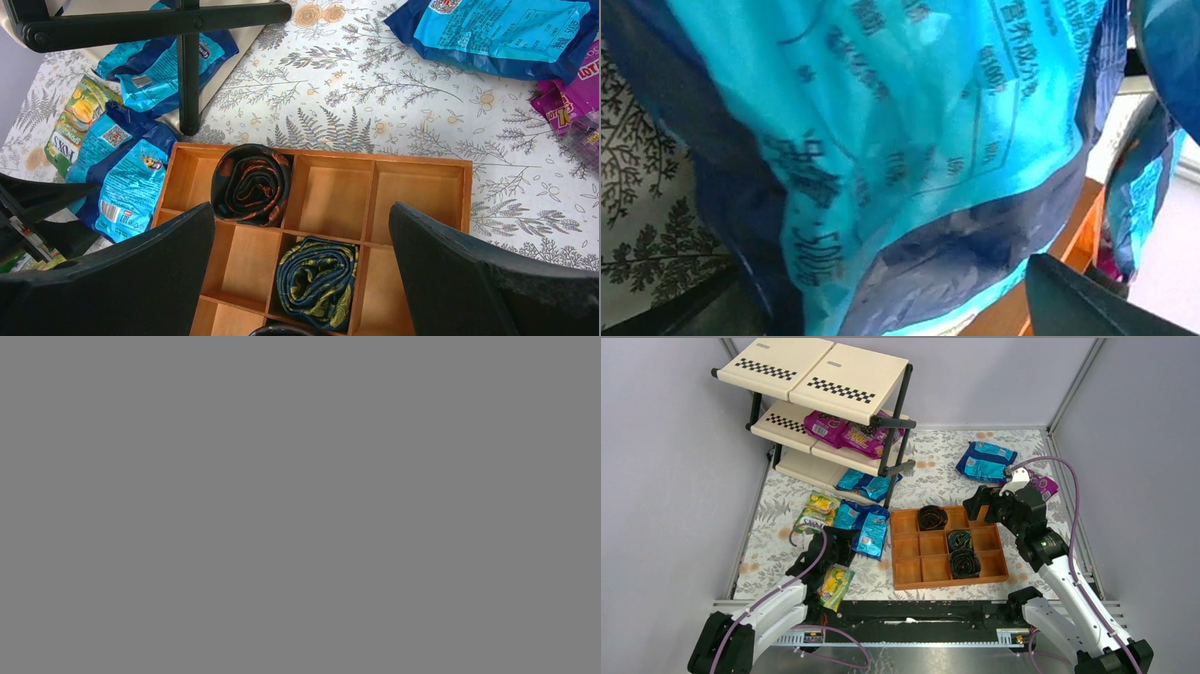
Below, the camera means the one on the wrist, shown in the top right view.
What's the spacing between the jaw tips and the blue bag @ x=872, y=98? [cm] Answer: 7 centimetres
